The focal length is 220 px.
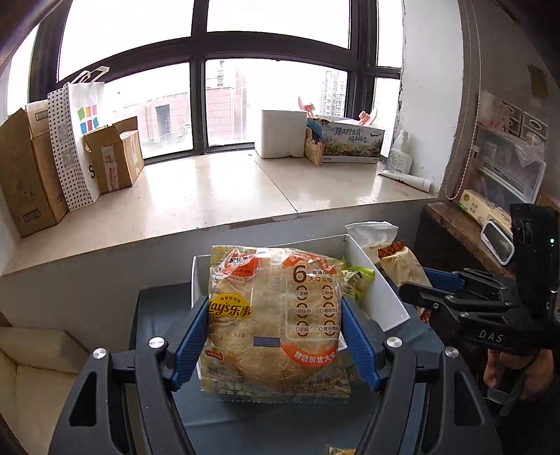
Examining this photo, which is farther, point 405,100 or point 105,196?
point 405,100

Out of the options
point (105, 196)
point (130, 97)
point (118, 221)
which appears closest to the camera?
point (118, 221)

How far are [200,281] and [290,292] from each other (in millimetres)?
284

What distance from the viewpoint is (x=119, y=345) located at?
504 millimetres

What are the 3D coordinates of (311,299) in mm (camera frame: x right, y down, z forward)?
(18, 30, 109)

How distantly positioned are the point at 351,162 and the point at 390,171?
156 mm

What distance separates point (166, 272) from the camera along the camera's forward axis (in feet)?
1.353

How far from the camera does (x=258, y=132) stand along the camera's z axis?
2.291ft

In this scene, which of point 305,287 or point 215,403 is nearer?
point 305,287

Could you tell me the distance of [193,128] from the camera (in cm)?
72.2

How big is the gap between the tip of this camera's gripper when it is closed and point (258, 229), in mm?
308

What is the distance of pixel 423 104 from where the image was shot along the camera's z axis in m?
0.516

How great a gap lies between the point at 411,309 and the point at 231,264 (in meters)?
0.448

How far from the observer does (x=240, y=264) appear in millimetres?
122

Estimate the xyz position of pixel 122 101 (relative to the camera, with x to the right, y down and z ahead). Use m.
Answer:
(-0.610, -0.559, 0.546)

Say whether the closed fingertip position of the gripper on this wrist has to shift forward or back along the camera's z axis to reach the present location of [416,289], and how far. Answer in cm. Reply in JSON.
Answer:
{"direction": "forward", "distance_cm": 2.5}

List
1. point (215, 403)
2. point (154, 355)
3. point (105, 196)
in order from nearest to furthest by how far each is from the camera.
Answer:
point (154, 355) → point (215, 403) → point (105, 196)

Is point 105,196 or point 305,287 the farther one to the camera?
point 105,196

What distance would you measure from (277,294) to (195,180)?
1.812 ft

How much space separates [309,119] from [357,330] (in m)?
0.767

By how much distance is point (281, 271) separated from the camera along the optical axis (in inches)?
4.61

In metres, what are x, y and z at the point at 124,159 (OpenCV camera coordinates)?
(-0.460, -0.251, 0.495)

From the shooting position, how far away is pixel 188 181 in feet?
1.838

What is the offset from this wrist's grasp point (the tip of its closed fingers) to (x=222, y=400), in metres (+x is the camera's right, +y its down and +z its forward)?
(-0.083, 0.208, 0.128)

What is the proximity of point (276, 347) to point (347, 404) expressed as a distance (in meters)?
0.284

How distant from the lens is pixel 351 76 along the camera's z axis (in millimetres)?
753

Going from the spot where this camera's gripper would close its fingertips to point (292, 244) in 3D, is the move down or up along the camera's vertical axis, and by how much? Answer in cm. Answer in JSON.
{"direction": "up", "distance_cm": 3.1}
